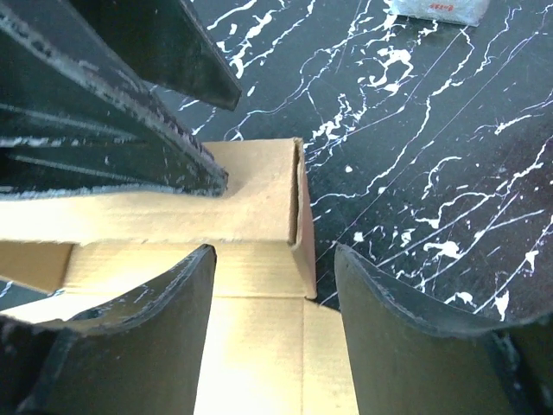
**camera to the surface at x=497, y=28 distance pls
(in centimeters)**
25.4 cm

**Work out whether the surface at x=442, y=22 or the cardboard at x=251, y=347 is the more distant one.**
the surface at x=442, y=22

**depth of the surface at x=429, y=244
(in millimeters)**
213 mm

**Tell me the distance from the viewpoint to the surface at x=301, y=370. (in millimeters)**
199 mm

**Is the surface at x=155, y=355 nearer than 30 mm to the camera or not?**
nope

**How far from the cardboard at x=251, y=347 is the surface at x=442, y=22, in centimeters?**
27.9 cm

